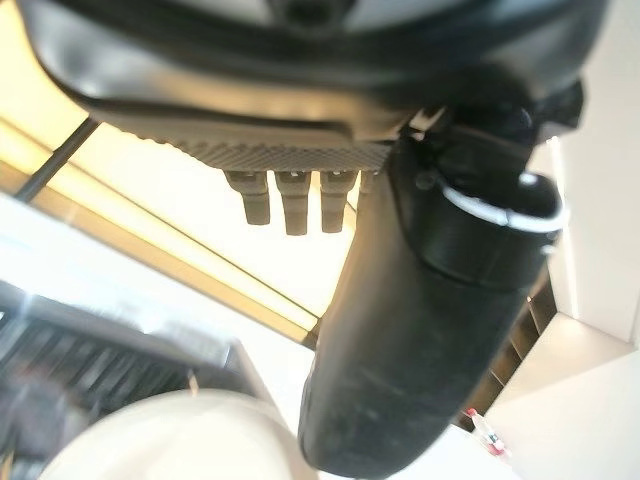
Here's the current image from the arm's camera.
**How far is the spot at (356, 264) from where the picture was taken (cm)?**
6.4 cm

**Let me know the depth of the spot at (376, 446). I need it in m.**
0.076 m

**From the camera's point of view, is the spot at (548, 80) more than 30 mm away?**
yes

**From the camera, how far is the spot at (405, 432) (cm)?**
7.2 cm

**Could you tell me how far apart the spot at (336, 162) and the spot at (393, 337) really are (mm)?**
46 mm

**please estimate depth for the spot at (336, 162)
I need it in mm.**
78 mm

